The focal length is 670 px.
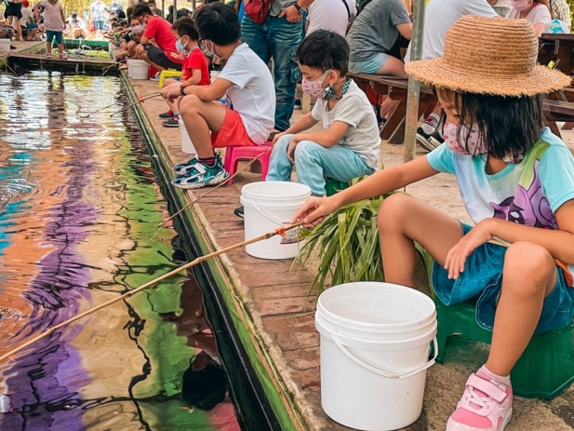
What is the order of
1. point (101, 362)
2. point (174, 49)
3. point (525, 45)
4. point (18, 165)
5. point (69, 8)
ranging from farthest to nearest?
point (69, 8) → point (174, 49) → point (18, 165) → point (101, 362) → point (525, 45)

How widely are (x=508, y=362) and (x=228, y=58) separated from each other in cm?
344

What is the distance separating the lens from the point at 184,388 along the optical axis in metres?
2.51

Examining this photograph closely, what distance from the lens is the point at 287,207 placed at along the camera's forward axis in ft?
10.00

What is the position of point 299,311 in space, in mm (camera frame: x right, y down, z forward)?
(47, 360, 2517)

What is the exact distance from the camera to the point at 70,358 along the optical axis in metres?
2.64

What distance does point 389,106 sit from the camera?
664cm

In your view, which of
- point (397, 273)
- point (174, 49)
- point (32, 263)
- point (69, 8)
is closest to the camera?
point (397, 273)

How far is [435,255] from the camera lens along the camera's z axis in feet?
6.81

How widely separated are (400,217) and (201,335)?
4.02 ft

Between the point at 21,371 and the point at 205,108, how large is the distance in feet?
7.91

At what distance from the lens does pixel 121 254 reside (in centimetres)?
380

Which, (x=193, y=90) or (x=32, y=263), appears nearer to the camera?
(x=32, y=263)

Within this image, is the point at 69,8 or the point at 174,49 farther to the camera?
the point at 69,8

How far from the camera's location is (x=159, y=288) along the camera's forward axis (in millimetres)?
3395

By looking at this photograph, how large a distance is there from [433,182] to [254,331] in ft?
8.79

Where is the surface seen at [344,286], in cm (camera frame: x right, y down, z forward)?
(17, 21, 199)

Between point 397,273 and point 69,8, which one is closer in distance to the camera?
point 397,273

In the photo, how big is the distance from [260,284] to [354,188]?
2.42 feet

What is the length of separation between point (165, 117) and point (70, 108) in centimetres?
266

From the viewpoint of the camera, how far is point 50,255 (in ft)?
12.1

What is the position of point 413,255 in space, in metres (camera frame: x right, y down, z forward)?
(0.42, 0.13, 2.18)

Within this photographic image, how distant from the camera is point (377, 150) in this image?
369cm
